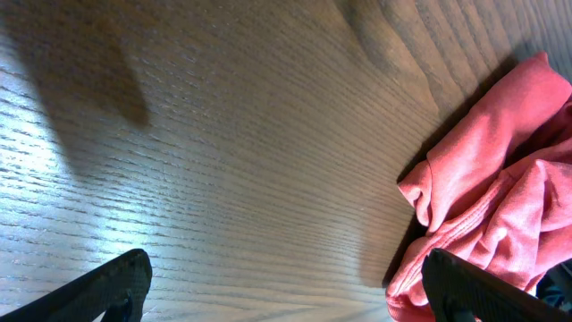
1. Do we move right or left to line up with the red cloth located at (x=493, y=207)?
My answer: right.
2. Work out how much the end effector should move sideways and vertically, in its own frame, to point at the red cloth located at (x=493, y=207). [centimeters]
Move 16.5 cm to the right and 6.2 cm down.
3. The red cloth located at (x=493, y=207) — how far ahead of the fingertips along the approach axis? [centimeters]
12.0 cm ahead.
